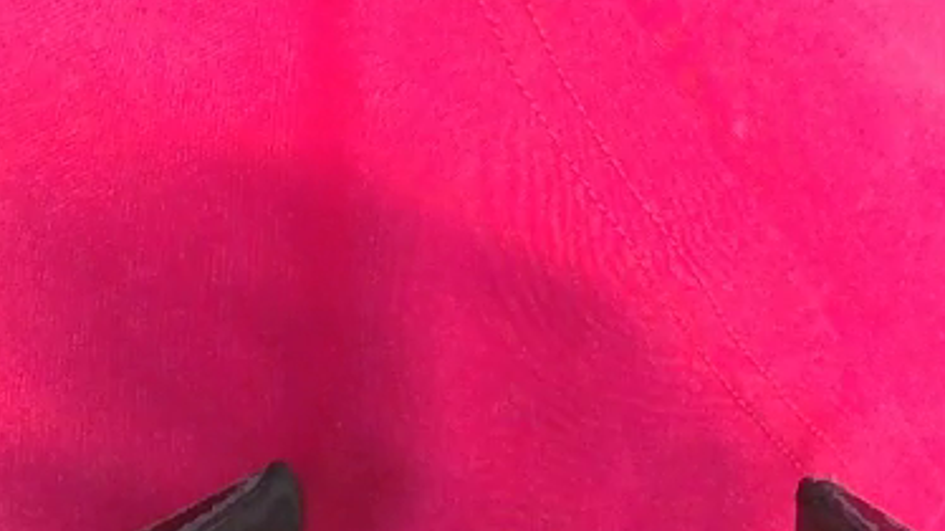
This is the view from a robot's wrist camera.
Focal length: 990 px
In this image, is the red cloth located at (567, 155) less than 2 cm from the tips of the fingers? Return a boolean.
False
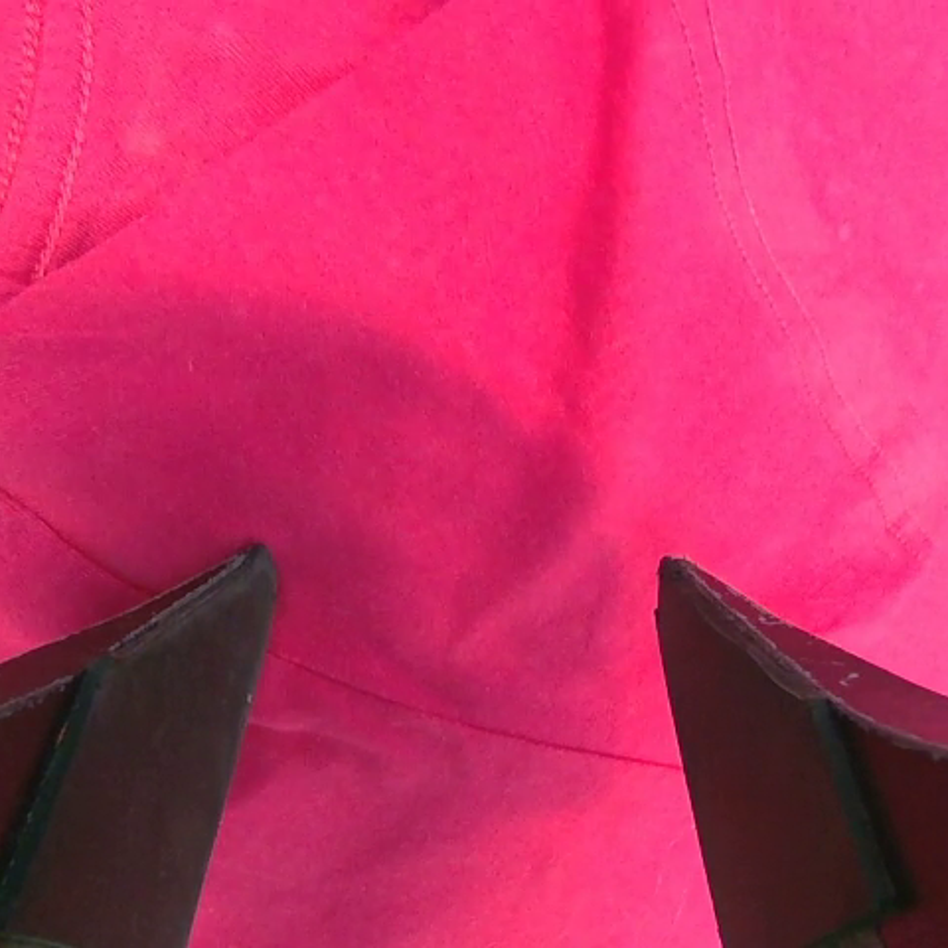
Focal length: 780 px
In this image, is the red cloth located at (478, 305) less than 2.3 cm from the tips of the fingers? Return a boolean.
False
